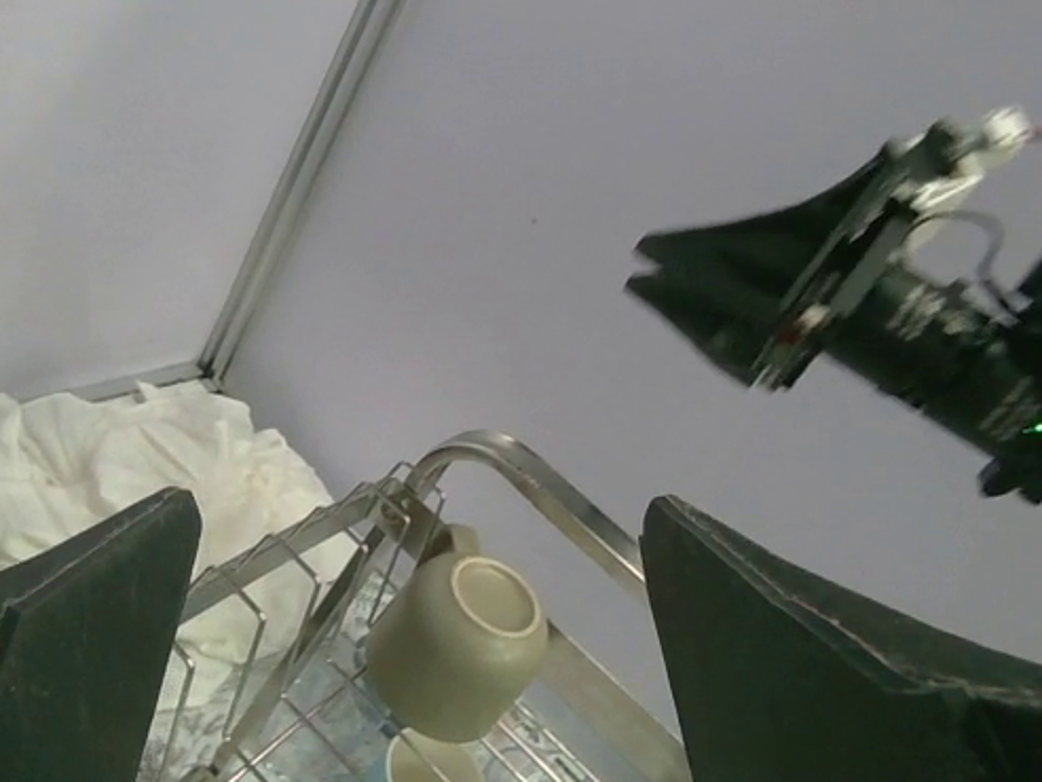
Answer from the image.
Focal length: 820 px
Laying a cloth over one half of the frame, left or right, which half leaves the part of the cloth @ (24, 478) uncovered? Format: JSON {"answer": "right"}
If the cloth @ (24, 478) is the target, which direction of camera turn would correct the aim, right or left? Format: JSON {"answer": "left"}
